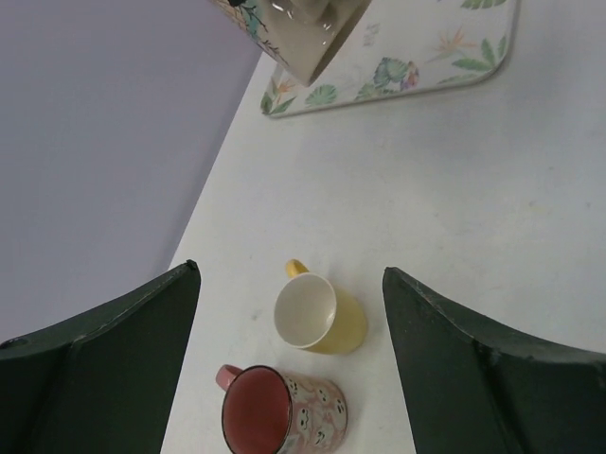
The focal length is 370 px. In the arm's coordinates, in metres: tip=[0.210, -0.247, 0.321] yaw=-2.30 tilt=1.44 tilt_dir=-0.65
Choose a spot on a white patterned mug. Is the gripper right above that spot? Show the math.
White patterned mug: at (301, 33)
Where the gripper would land: (462, 381)
Error right in the image ≈ -0.004 m
Error up in the image ≈ 0.185 m
Image right, in the arm's axes = (cos(yaw), sin(yaw)) = (cos(-2.30), sin(-2.30)) = (-0.666, -0.746)
Image up, in the arm's axes = (-sin(yaw), cos(yaw)) = (0.746, -0.666)
Move = error right * image right + error up * image up = -0.004 * (-0.666, -0.746) + 0.185 * (0.746, -0.666) = (0.141, -0.120) m
Target = tip + move = (0.210, -0.247) + (0.141, -0.120) = (0.351, -0.367) m
Distance to move = sqrt(0.141^2 + (-0.120)^2) = 0.185 m
Lined up (within 0.02 m)? 0.185 >= 0.02, so no
